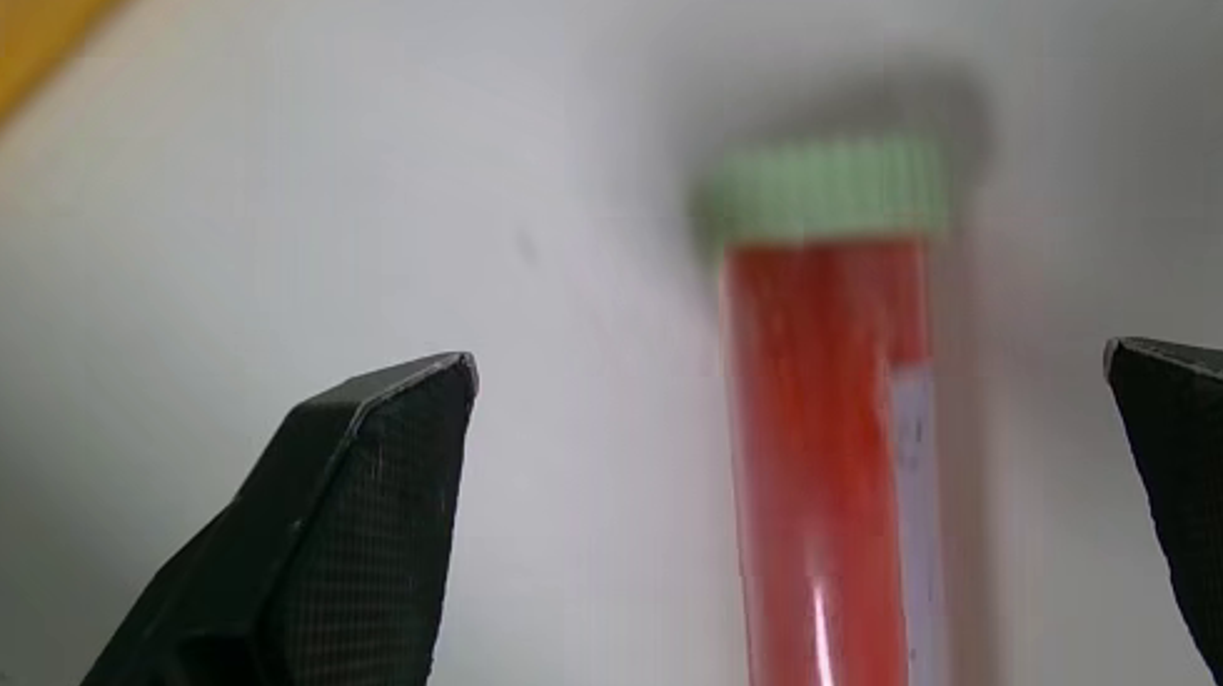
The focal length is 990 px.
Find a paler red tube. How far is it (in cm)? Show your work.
Pixel: (827, 225)
Opposite edges: (737, 468), (934, 465)
Span in pixels = sqrt((934 - 737)^2 + (468 - 465)^2) = 197 px
Physical span: about 2.6 cm
Depth = focal length * physical span / span in pixels = 990 * 2.6 / 197 = 13.1 cm
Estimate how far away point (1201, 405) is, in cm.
8.6
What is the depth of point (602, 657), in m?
0.147
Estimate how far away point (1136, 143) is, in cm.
13.7
